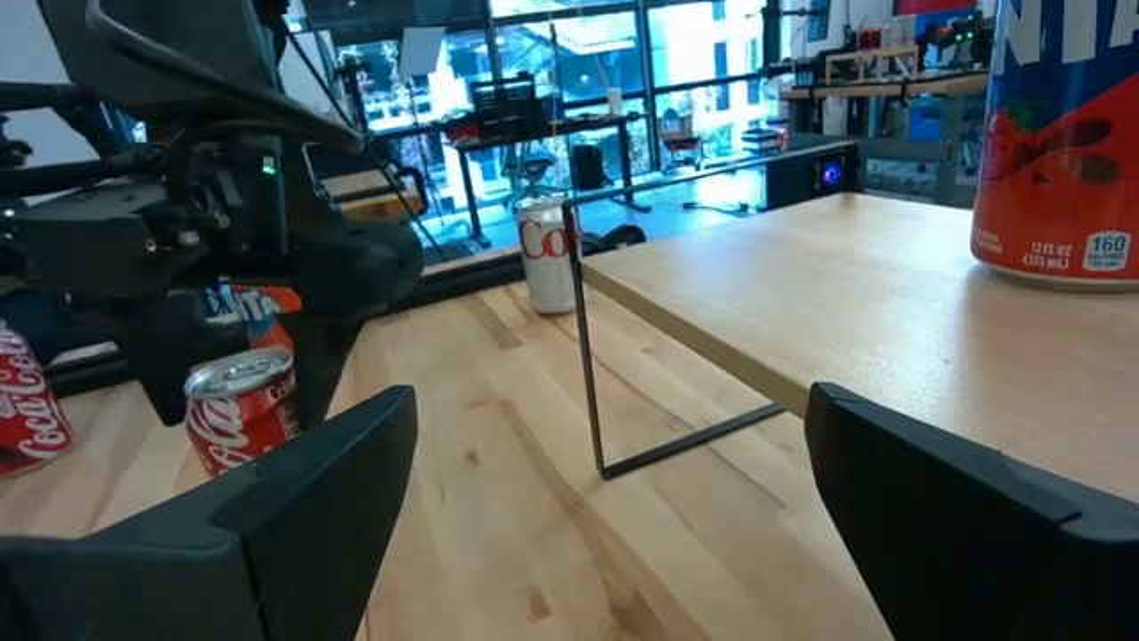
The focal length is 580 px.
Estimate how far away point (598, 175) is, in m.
4.059
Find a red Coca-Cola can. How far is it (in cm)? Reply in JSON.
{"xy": [258, 399], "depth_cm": 28.7}
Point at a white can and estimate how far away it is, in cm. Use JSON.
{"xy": [543, 241], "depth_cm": 64.0}
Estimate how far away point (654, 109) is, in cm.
411.5
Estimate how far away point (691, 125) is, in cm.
419.4
